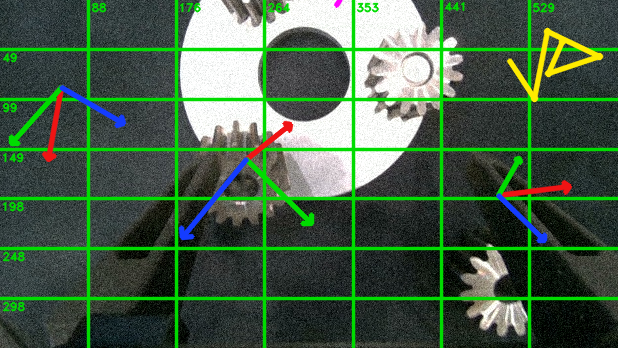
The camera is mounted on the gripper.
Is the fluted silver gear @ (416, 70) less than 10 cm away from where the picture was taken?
nope
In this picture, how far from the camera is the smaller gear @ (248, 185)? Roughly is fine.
about 15 cm
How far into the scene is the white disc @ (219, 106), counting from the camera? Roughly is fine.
about 18 cm
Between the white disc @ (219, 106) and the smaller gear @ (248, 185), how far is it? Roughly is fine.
about 6 cm
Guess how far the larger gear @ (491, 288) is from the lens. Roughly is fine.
about 16 cm
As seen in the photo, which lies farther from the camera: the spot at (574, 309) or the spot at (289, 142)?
the spot at (289, 142)
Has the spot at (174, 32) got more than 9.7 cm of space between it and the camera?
yep
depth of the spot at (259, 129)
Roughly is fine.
about 18 cm
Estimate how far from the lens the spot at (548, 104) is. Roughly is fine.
about 18 cm
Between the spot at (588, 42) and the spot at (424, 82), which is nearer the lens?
the spot at (424, 82)
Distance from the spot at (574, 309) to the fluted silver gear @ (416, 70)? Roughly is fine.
about 11 cm
